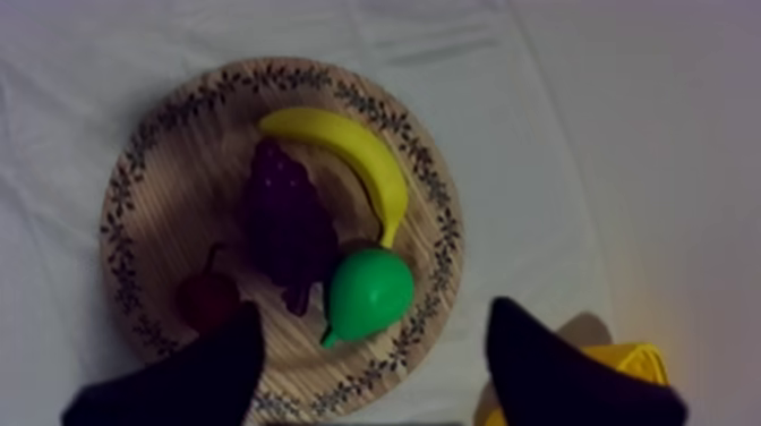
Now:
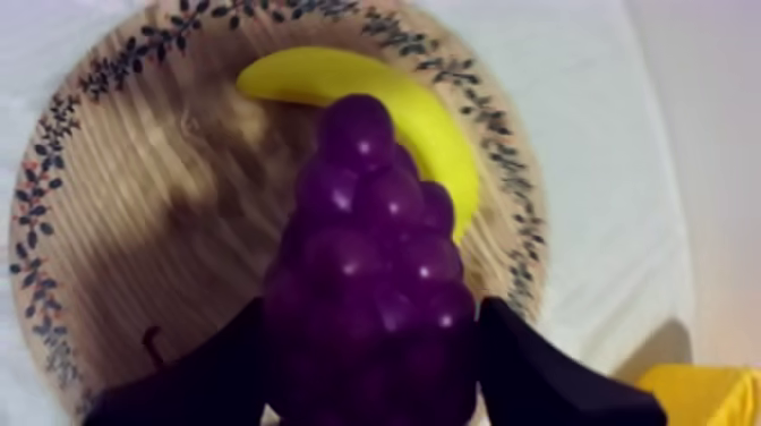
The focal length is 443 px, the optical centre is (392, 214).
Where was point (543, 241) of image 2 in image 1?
[458, 236]
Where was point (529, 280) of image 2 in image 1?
[449, 263]
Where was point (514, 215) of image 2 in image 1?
[437, 217]
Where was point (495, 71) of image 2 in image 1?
[423, 122]
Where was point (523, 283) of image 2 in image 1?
[445, 264]
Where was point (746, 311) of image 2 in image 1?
[658, 307]
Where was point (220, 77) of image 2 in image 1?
[246, 121]
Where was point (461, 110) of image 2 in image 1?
[399, 147]
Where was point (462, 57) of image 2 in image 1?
[399, 112]
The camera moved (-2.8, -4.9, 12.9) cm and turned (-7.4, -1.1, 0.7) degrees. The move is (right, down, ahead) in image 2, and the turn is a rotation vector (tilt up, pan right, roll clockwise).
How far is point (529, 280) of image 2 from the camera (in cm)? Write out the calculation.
Match in image 1: (449, 263)
Lens distortion: small
Corrected for the turn = (449, 263) rotated by (7.4, 1.1, -0.7) degrees = (458, 205)
Disparity in y = 205 - 280 = -75 px
Pixels from centre = 205 - 214 = -9 px
Depth = (focal length * move down - pixels from centre * move ahead) / disparity = (443 * (-4.9) - (-9) * 12.9) / (-75) = (-2170.7 - (-116.1)) / (-75) = -2054.6 / (-75) = 27.4 cm
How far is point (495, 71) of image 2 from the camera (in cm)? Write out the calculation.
Match in image 1: (423, 122)
Lens distortion: too large to triangulate
Depth by eye ~ 25.9 cm
